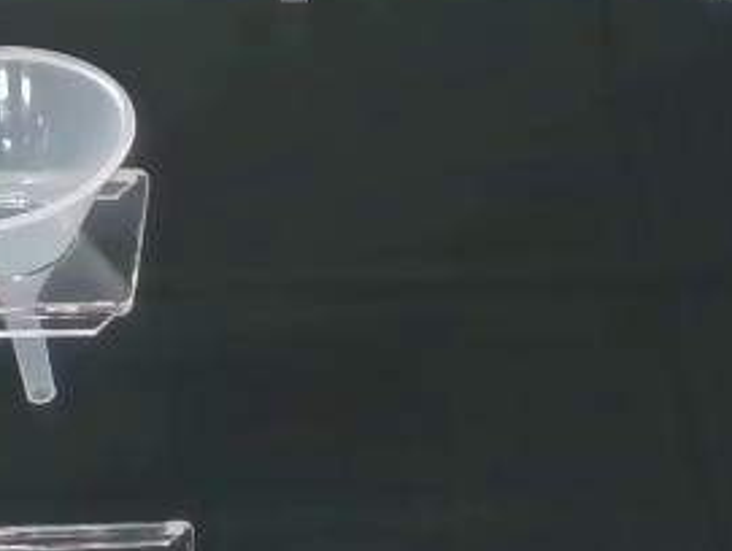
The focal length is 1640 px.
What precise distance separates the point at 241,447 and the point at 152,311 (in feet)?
0.350

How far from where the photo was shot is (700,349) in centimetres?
77.0

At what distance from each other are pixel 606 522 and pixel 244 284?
22.9 centimetres

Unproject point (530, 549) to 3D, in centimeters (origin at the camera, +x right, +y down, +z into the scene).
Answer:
(6.8, 11.3, 67.0)

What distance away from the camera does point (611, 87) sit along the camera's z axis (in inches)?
37.70

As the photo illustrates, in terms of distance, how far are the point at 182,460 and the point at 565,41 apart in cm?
41.4

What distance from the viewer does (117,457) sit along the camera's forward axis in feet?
2.347

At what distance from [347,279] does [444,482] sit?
14.9 cm

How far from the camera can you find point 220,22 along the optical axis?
1019mm

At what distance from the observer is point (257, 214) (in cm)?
85.9

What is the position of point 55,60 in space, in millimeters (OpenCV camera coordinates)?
(-99, -68, 532)

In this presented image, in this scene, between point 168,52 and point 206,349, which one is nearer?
point 206,349

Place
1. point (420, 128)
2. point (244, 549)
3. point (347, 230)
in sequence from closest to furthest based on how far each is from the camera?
point (244, 549), point (347, 230), point (420, 128)

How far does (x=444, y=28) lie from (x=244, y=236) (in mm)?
242

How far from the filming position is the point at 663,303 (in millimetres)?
798

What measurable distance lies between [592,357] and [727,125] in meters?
0.224

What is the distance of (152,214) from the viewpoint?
860 mm

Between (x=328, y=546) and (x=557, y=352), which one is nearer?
(x=328, y=546)

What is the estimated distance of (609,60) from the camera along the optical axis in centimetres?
98.2

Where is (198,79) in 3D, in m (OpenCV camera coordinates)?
(-0.097, -0.114, 0.967)

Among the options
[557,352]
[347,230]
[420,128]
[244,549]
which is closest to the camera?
[244,549]

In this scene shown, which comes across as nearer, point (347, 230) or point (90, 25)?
point (347, 230)

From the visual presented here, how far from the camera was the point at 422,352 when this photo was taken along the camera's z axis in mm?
770
